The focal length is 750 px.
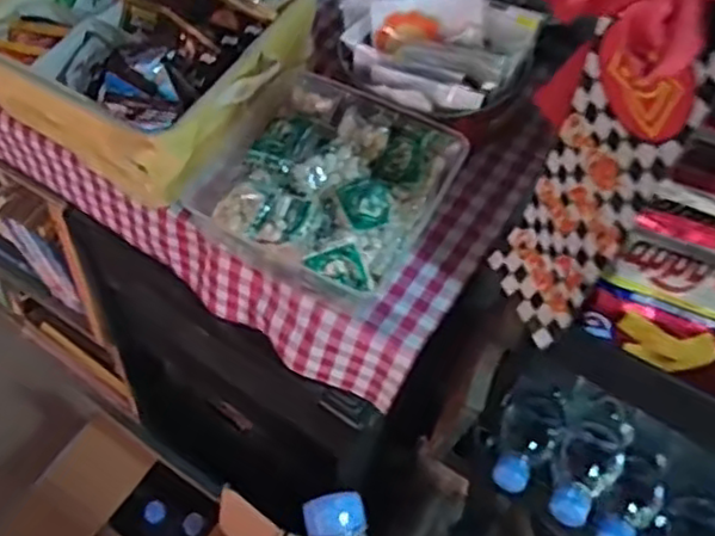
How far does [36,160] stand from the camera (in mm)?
814

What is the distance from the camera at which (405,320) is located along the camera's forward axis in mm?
675

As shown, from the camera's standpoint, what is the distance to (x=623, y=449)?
33.15 inches

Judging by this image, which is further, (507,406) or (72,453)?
(72,453)

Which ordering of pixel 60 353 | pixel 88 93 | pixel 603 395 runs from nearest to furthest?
pixel 88 93, pixel 603 395, pixel 60 353

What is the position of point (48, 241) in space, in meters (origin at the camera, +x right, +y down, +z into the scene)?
(-0.459, -0.038, 1.069)

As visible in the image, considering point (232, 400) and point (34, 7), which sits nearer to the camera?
point (34, 7)

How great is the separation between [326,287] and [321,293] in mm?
16

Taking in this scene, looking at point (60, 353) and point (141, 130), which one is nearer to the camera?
point (141, 130)

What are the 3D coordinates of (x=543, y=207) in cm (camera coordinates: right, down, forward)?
(14.1, -4.9, 60.9)

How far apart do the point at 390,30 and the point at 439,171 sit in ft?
0.529

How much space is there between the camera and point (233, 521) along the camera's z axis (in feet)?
3.743

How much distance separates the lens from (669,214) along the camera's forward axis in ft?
2.079

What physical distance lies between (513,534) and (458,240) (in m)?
0.532

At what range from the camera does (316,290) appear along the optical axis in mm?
657

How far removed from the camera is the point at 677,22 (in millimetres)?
399

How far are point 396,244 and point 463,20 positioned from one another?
0.244m

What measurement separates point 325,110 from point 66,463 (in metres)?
0.771

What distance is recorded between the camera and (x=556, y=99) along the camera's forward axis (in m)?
0.553

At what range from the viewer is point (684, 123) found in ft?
1.465

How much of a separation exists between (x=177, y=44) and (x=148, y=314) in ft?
1.529

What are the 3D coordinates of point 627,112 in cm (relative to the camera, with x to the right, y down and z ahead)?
(16.3, -9.7, 48.7)

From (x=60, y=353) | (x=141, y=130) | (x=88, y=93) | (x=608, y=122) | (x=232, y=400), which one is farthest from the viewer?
(x=60, y=353)
